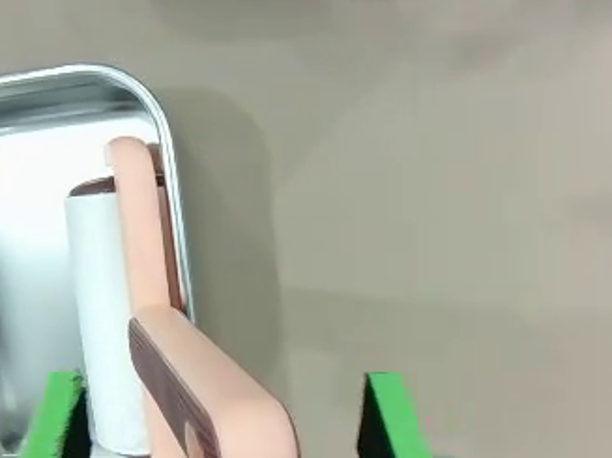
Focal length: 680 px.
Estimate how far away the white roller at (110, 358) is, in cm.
25.4
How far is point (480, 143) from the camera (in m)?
0.263
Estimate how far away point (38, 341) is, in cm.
29.2
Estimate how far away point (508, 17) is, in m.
0.254
